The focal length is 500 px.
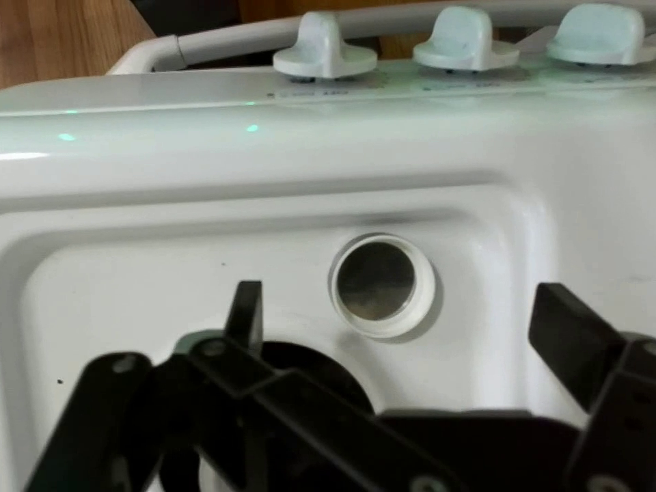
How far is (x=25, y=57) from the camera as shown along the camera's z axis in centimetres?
104.1

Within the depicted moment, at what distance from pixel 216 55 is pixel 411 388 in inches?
9.31

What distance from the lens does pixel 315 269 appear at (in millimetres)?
220

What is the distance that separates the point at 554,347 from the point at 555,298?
1.4 centimetres

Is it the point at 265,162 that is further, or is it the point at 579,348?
the point at 265,162

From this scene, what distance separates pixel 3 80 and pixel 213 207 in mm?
1119

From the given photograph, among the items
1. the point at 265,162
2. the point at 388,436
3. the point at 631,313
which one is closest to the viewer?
the point at 388,436

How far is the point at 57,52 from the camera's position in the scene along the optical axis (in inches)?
41.21

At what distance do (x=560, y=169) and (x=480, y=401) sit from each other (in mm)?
106

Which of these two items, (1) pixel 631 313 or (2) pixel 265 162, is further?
(1) pixel 631 313

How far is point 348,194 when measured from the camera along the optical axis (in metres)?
0.206

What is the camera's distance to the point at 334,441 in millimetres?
80

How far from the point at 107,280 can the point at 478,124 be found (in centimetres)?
16.6

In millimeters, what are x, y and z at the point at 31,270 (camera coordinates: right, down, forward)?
(-125, 10, 205)

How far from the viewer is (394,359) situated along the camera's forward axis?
0.227m

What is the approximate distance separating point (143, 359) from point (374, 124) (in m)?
0.128

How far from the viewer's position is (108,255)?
209 millimetres

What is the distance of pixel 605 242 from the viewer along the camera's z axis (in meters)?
0.209

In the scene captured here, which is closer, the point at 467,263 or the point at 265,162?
the point at 265,162

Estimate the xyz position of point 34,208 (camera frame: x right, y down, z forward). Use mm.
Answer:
(-115, -15, 191)

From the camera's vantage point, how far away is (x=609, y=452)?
7.7 cm

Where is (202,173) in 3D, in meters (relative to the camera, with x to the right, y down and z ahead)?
(-0.048, -0.028, 0.190)

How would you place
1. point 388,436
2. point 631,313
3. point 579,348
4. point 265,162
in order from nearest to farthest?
point 388,436 → point 579,348 → point 265,162 → point 631,313
